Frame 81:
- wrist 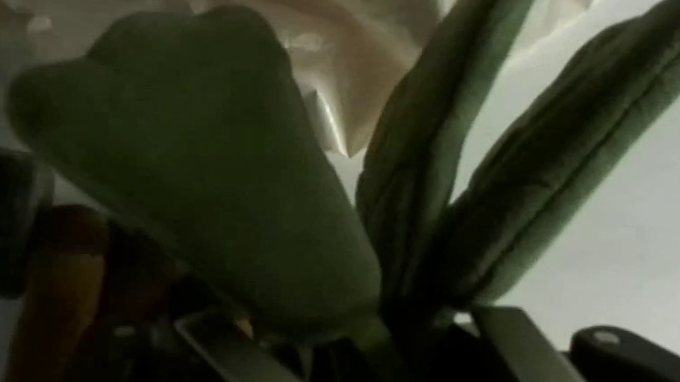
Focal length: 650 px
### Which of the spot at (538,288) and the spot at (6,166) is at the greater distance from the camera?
spot at (538,288)

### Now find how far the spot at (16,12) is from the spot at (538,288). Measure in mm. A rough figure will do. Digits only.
221

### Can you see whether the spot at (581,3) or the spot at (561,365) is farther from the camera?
spot at (581,3)

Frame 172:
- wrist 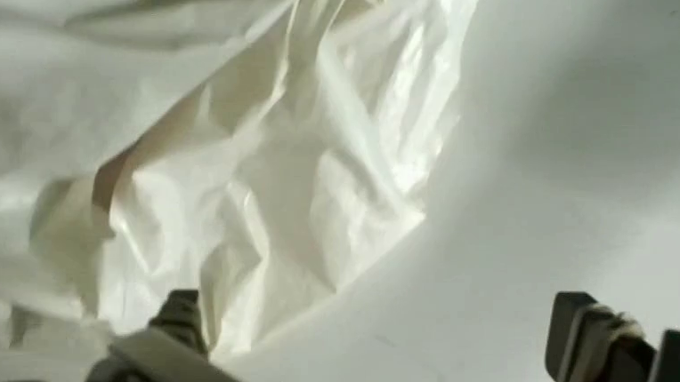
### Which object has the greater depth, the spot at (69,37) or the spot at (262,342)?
spot at (262,342)

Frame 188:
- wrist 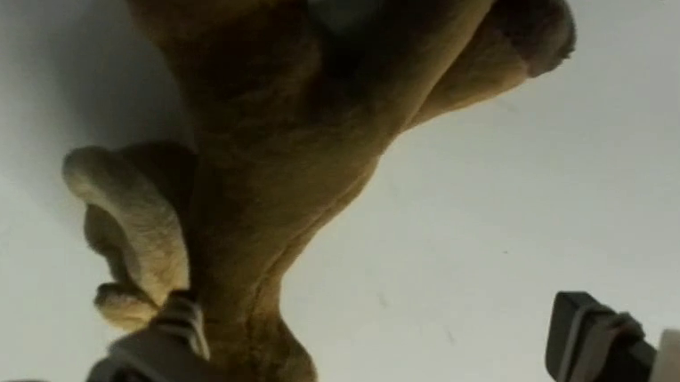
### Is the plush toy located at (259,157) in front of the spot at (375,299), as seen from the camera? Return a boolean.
true

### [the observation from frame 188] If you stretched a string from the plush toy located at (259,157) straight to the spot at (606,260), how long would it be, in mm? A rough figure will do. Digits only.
148

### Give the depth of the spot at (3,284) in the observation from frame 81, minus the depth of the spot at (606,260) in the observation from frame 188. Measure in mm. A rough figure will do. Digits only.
-50

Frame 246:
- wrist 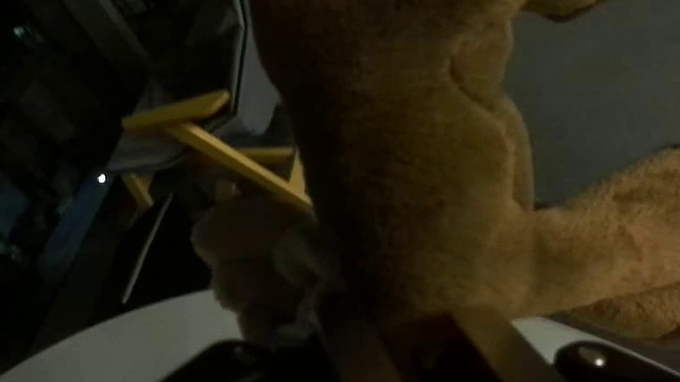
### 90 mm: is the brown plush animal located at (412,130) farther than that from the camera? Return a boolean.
true

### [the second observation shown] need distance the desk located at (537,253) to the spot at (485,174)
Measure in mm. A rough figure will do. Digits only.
42

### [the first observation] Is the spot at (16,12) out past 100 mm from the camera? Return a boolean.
true

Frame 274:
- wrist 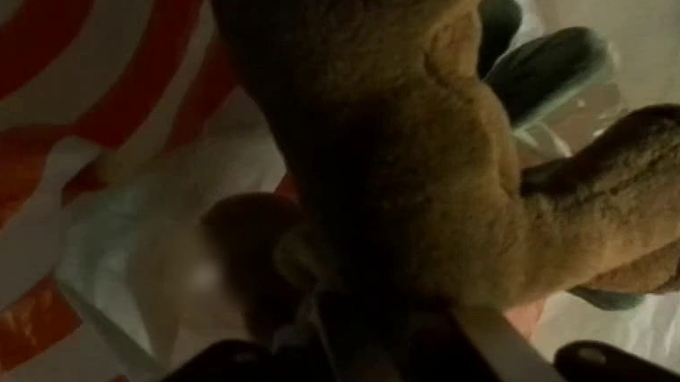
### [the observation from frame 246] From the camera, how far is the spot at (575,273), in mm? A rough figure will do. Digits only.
131

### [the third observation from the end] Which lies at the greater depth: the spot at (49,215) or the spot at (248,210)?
spot at (49,215)

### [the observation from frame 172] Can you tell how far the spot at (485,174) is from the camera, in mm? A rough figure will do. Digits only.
312

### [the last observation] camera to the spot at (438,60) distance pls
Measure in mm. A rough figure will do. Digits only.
126

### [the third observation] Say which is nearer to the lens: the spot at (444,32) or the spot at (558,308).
spot at (558,308)

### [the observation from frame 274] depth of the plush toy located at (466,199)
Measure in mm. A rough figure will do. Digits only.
126

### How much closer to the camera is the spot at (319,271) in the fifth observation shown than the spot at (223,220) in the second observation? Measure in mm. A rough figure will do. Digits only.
146

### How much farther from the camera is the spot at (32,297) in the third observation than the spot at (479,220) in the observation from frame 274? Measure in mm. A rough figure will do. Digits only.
133

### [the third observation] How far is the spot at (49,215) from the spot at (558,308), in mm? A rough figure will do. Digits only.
192

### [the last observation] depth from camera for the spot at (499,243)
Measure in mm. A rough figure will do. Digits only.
129

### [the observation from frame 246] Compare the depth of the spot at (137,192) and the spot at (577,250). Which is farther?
spot at (137,192)

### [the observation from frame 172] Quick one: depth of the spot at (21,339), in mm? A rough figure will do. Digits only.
299

